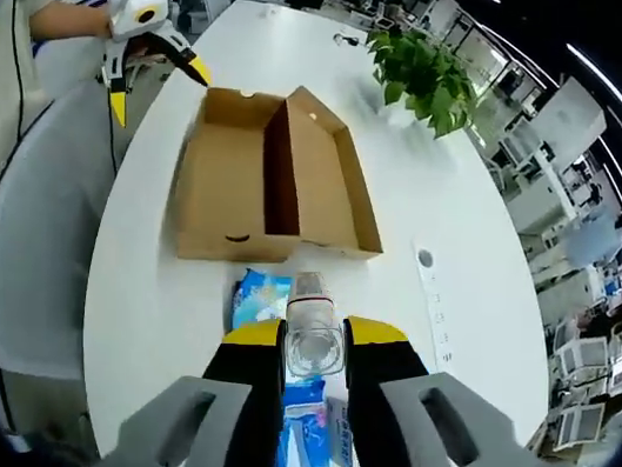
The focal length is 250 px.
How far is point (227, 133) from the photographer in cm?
44.0

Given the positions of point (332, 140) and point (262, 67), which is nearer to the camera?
point (332, 140)

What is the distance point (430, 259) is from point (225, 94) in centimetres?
52.0

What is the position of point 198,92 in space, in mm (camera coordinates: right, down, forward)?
(-271, -327, 473)

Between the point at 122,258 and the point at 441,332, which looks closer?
the point at 122,258

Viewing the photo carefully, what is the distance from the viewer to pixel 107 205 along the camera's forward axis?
300 millimetres

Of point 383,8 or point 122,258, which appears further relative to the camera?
point 383,8

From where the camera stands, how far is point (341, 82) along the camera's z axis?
27.70 inches

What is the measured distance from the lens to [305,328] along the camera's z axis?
10.9 cm

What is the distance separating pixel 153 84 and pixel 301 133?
187.0cm

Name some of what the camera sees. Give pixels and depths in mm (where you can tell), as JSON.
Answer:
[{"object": "clear bottle", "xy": [314, 339]}, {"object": "open box", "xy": [272, 179], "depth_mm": 418}]

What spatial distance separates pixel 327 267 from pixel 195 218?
0.219 metres

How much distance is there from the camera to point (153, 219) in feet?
1.062

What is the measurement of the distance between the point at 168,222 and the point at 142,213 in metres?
0.049

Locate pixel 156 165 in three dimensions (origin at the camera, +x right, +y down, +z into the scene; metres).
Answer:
(-0.271, -0.113, 0.361)

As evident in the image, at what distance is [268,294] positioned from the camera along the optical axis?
30.0cm

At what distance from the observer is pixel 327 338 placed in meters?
0.106

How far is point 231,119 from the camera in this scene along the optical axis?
0.434 m
